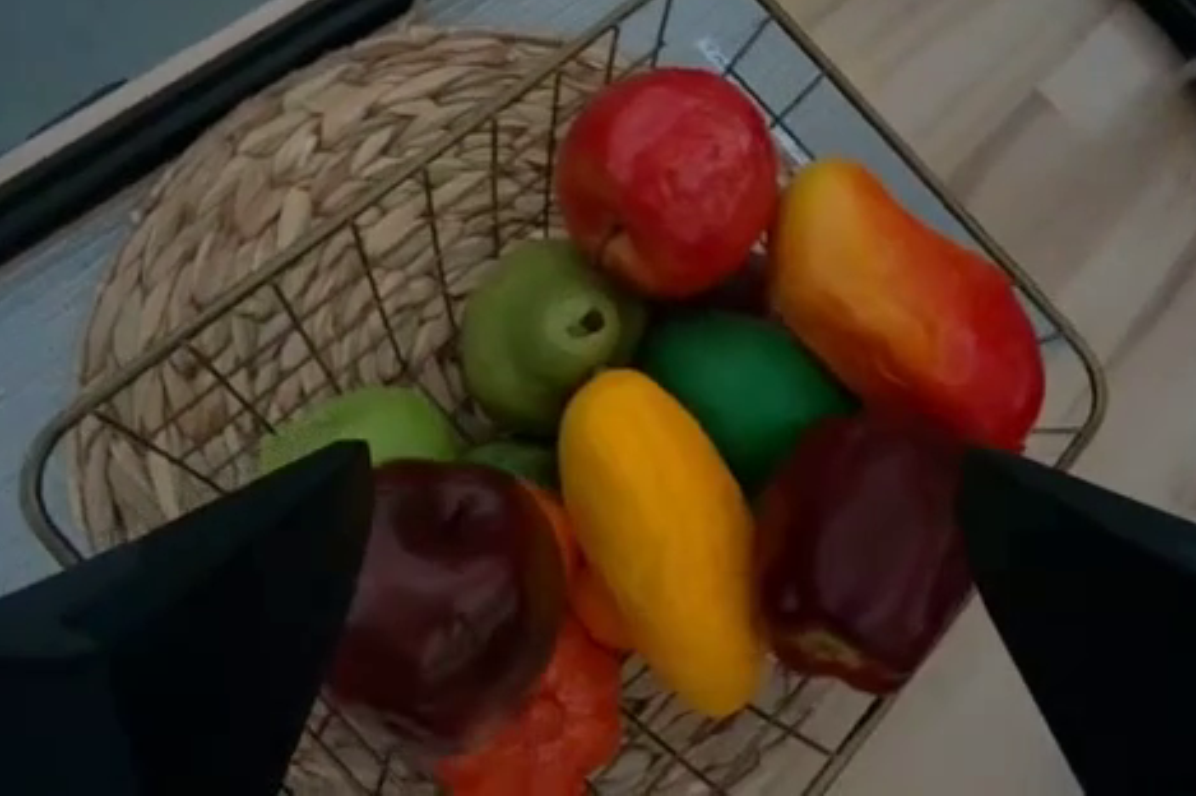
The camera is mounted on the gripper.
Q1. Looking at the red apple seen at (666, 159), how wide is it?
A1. 7.4 cm

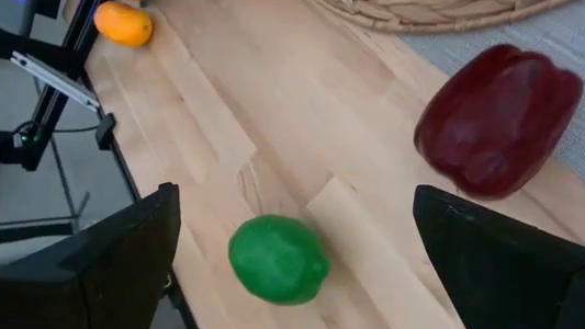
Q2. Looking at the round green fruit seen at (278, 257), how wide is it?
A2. 7.8 cm

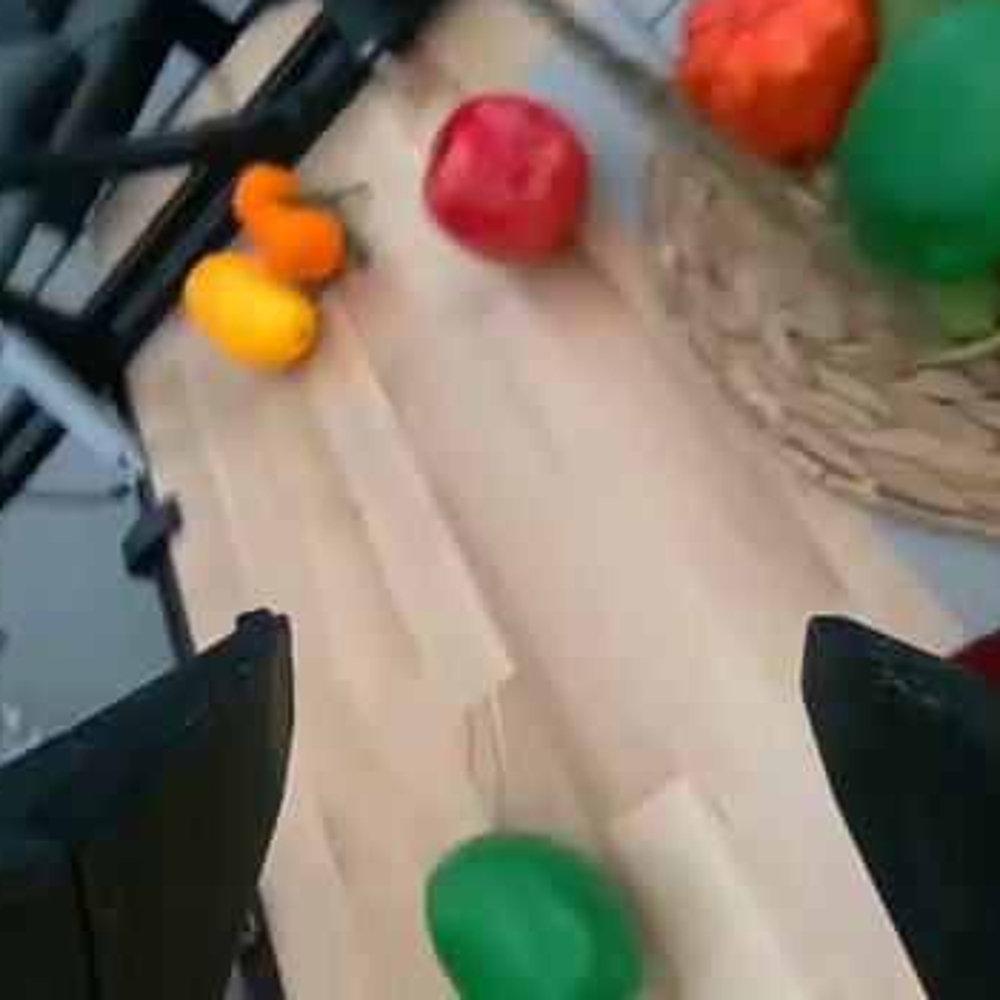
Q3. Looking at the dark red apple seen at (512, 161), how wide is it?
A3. 7.6 cm

